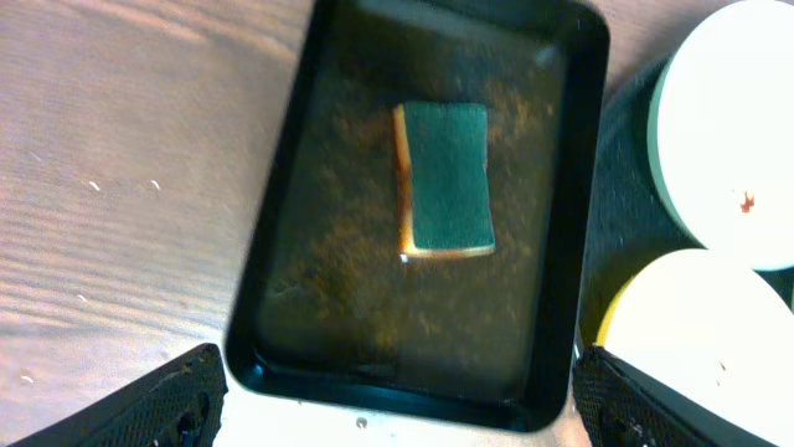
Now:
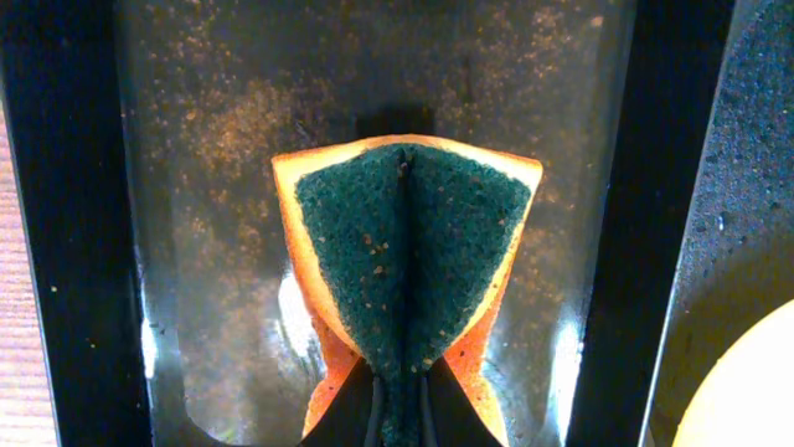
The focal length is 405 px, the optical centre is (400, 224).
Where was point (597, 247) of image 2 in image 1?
[547, 227]
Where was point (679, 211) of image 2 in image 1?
[587, 189]
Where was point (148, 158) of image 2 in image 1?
[309, 131]
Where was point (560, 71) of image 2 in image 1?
[528, 133]
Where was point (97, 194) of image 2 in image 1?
[290, 135]
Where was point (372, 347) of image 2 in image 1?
moved
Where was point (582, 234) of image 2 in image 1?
[539, 218]
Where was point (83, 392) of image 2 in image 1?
[256, 237]
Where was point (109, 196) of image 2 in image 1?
[290, 140]
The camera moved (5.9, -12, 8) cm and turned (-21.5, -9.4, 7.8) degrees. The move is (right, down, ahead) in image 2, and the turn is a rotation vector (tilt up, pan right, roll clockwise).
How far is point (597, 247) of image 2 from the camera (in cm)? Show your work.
Same point in image 1: (547, 227)
Lens distortion: small
With the camera's turn undone = (547, 227) rotated by (21.5, 9.4, -7.8) degrees = (633, 32)
Disparity in y = 32 - 247 = -215 px
Pixels from centre = 32 - 224 = -192 px
Depth = (focal length · move down - pixels from centre · move ahead) / disparity = (405 · (-12) - (-192) · 8) / (-215) = (-4860 - (-1536)) / (-215) = -3324 / (-215) = 15.5 cm
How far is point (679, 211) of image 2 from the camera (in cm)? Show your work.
Same point in image 1: (587, 189)
Lens distortion: small
With the camera's turn undone = (587, 189) rotated by (21.5, 9.4, -7.8) degrees = (689, -29)
Disparity in y = -29 - 211 = -240 px
Pixels from centre = -29 - 224 = -253 px
Depth = (focal length · move down - pixels from centre · move ahead) / disparity = (405 · (-12) - (-253) · 8) / (-240) = (-4860 - (-2024)) / (-240) = -2836 / (-240) = 11.8 cm
